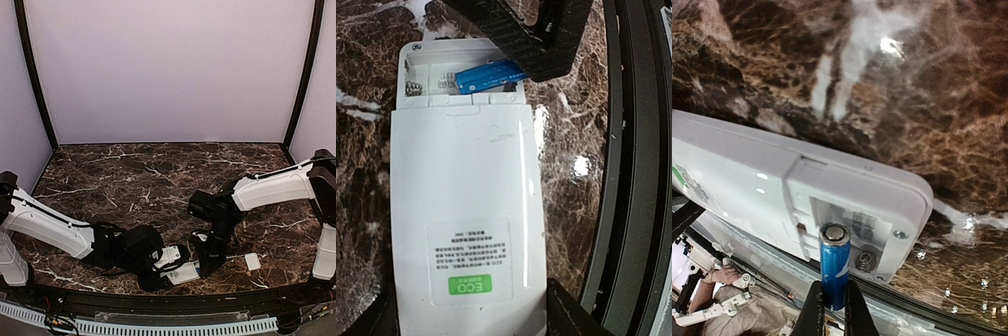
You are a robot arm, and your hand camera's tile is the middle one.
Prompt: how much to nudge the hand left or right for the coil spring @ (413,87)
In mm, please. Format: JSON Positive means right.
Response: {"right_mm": -26}

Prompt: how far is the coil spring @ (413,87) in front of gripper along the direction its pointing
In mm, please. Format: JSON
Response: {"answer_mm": 46}

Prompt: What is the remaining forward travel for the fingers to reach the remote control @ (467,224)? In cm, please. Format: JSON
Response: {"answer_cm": 0.6}

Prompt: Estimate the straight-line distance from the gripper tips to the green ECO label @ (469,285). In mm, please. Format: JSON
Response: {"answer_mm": 16}

